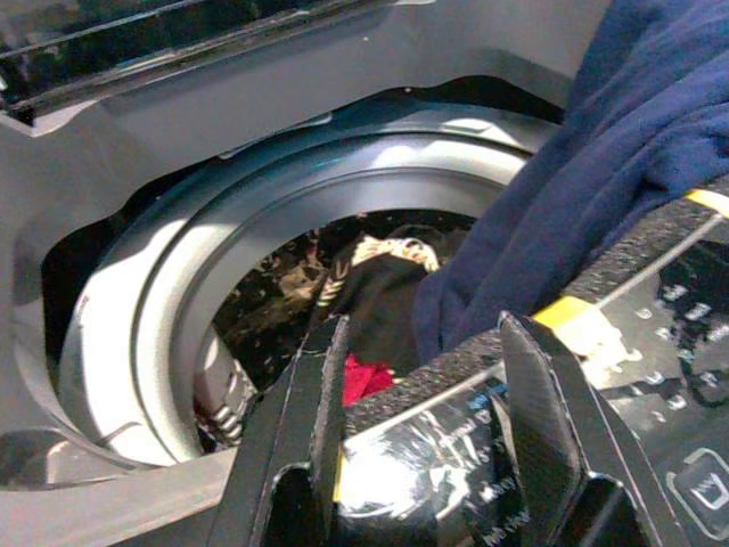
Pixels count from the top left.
Query: Find the distance between the drum at (171,331) and the camera. In centimetres, please. A rough figure will do.
Result: 35 centimeters
Query: Please tell me the depth of the spot at (242,67) as seen from the camera. In centimetres, please. A rough figure will do.
Result: 31 centimeters
Query: What is the true 3D distance from the spot at (484,487) to the drum at (171,331), in centimetres? A rough figure will do.
Result: 30 centimeters
